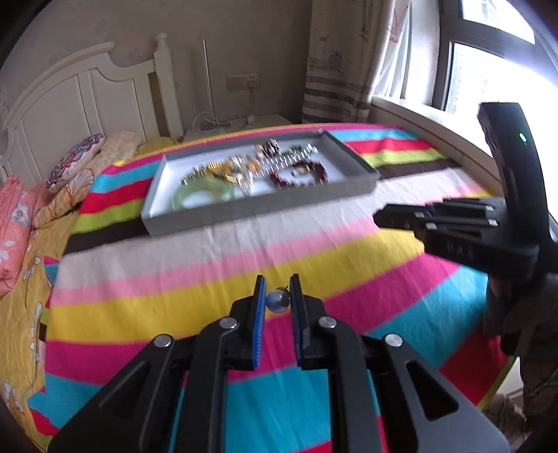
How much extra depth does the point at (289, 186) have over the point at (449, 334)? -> The camera's distance to the point at (289, 186) is greater than its distance to the point at (449, 334) by 138mm.
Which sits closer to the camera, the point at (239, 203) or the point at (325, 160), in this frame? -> Comparing how far the point at (239, 203) and the point at (325, 160) are from the camera, the nearer is the point at (239, 203).
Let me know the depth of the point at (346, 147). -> In this image, the depth of the point at (346, 147) is roughly 309mm.
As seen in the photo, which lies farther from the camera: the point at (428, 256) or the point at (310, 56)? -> Of the two, the point at (428, 256) and the point at (310, 56), the farther is the point at (310, 56).
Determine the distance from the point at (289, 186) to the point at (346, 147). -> The actual distance between the point at (289, 186) and the point at (346, 147) is close to 126mm.
